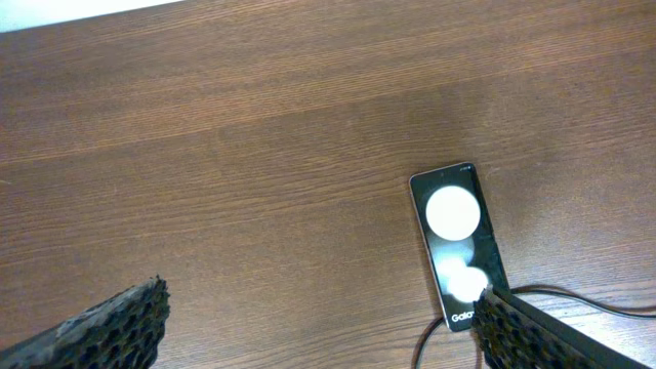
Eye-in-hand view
Compute the depth of pixel 286,289 in camera coordinates. Report lengths in cm. Round it. Spell it out. Thirty-five centimetres
Estimate the distance from the camera to pixel 618,177. Report lengths in cm. Round it. Spell it out. Thirty-five centimetres
Report the depth value at pixel 404,233. Report lengths in cm. Round it. Spell it out. Thirty-five centimetres
What's the distance from my viewpoint to pixel 14,199 in cm? Round it. Spell it out. Thirty-six centimetres
